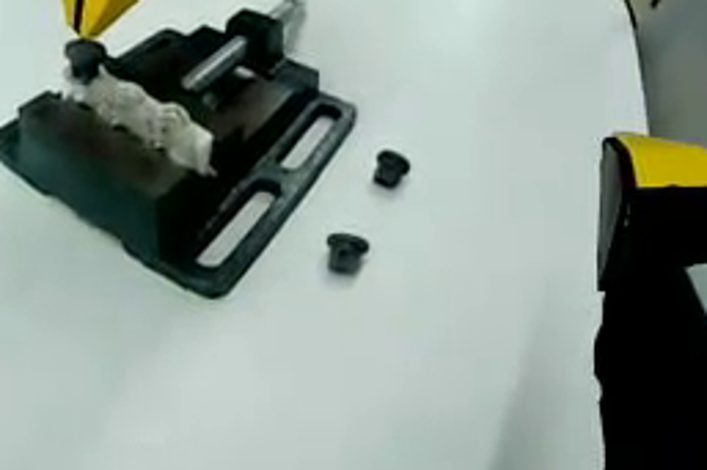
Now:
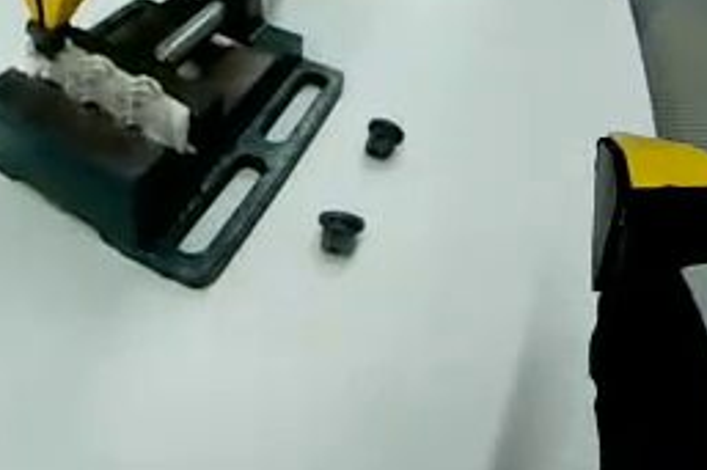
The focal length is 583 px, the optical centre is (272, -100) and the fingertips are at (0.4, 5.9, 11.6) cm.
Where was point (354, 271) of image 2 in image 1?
[360, 290]
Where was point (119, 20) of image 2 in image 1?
[147, 50]
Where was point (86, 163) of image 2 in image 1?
[113, 181]
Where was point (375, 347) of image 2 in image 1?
[376, 360]
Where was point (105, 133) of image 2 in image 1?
[133, 154]
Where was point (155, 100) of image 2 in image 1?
[181, 126]
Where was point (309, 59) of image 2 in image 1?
[325, 92]
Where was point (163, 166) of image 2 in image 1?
[185, 186]
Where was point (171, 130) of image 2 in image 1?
[195, 154]
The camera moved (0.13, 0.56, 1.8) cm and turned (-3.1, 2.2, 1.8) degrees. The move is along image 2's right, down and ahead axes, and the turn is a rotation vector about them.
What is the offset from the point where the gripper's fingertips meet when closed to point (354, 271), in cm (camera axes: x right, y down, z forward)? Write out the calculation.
Match in image 1: (360, 290)
Lens distortion: too large to triangulate
Estimated depth ≈ 18.8 cm
Right of the camera ≈ 3.1 cm
Down from the camera ≈ 14.2 cm
Offset = (right, down, depth) - fingertips = (3.1, 14.2, 18.8) - (0.4, 5.9, 11.6) = (2.7, 8.3, 7.2) cm
Between the fingers? no
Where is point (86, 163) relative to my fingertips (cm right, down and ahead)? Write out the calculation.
Match in image 1: (113, 181)
Lens distortion: too large to triangulate
Estimated depth ≈ 17.9 cm
Right of the camera ≈ -6.4 cm
Down from the camera ≈ 9.1 cm
Offset = (right, down, depth) - fingertips = (-6.4, 9.1, 17.9) - (0.4, 5.9, 11.6) = (-6.8, 3.2, 6.3) cm
Between the fingers? no
